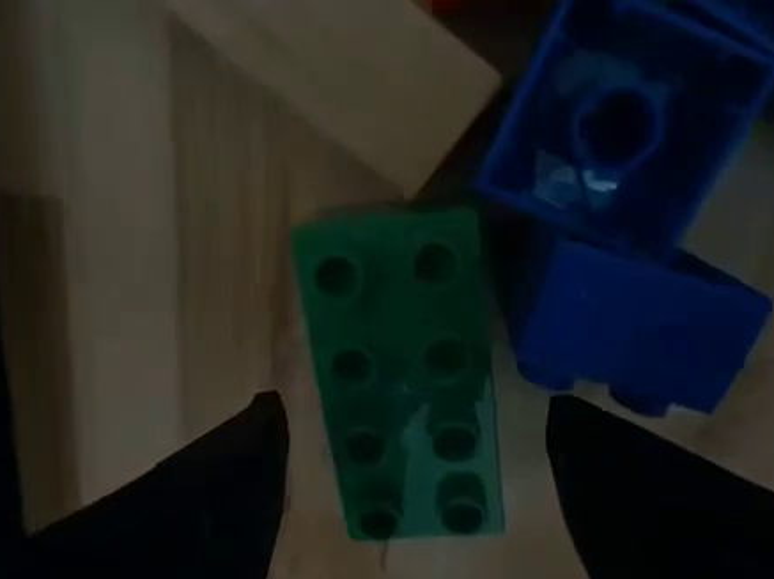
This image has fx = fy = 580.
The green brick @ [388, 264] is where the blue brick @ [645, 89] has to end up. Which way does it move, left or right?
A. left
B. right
A
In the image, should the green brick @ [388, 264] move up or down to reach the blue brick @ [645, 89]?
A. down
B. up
B
